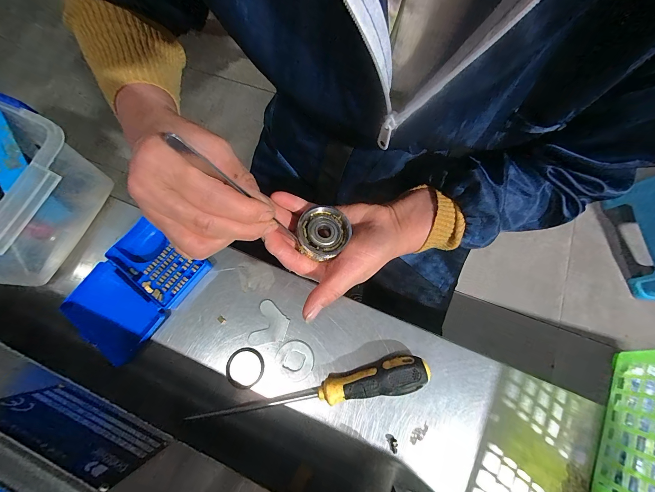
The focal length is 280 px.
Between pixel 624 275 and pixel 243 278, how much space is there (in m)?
1.363

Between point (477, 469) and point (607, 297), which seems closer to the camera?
point (477, 469)

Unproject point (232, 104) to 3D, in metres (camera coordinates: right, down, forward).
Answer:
(-0.409, -0.611, 1.195)

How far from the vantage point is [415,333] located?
315mm

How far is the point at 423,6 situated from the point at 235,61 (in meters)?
1.314

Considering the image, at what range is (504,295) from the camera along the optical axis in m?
1.014

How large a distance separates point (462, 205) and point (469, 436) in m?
0.234

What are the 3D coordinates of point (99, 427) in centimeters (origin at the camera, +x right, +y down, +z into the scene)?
(-16.9, 13.4, 20.5)

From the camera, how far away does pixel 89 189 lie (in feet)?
1.095

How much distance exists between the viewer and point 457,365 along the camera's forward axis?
12.01 inches

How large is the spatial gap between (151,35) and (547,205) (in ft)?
1.364

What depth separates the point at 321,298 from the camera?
0.733ft

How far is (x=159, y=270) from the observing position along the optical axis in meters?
0.315

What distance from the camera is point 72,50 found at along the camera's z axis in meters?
1.252

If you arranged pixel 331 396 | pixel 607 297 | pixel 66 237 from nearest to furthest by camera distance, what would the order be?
pixel 331 396 < pixel 66 237 < pixel 607 297

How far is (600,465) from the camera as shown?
0.272 m

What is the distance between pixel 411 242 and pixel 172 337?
0.929 feet

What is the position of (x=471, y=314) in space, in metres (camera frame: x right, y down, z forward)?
(0.517, 0.246, 0.994)

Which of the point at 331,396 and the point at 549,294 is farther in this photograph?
the point at 549,294

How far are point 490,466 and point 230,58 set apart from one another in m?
1.491

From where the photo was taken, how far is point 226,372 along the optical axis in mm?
300

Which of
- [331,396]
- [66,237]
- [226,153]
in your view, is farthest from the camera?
[66,237]

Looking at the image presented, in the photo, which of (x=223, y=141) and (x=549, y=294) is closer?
(x=223, y=141)
